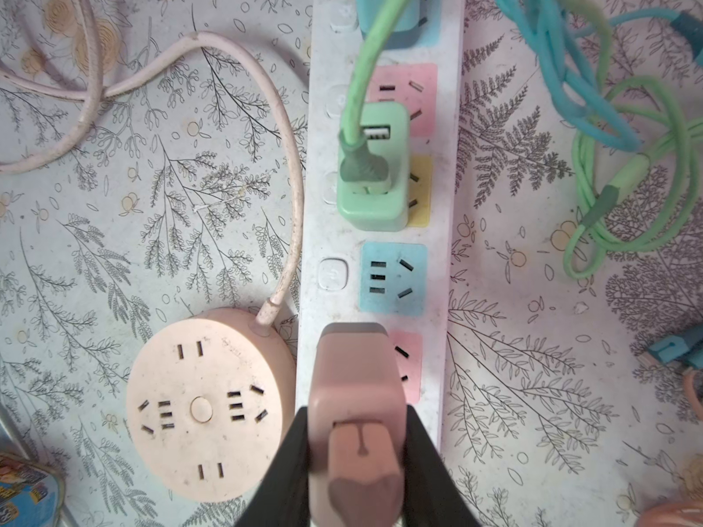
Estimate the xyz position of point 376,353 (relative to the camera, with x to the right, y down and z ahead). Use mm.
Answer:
(8, 26, 90)

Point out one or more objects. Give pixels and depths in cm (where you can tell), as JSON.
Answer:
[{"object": "green plug", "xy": [374, 182]}, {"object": "pink plug", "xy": [353, 373], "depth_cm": 8.0}, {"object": "blue socket", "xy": [392, 279], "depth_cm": 15.1}, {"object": "round pink socket hub", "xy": [209, 406], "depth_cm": 17.4}]

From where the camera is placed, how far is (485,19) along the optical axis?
166mm

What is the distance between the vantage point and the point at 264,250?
0.195 meters

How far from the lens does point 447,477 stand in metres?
0.066

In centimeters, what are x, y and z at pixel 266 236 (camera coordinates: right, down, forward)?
(-5.6, -1.6, 19.5)

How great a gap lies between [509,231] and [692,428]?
0.136 meters

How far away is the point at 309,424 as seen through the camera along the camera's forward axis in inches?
3.02

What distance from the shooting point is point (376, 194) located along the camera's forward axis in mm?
102

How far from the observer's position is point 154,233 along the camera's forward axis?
8.22 inches

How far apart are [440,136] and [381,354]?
0.350 ft

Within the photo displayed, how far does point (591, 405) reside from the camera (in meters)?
0.164

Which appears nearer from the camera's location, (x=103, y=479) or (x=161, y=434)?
(x=161, y=434)

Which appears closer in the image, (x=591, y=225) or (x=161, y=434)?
(x=591, y=225)

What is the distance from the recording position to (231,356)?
0.170 meters

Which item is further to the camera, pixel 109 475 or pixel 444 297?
pixel 109 475

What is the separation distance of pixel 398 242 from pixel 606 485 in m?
0.174

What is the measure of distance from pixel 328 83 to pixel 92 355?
0.243 m
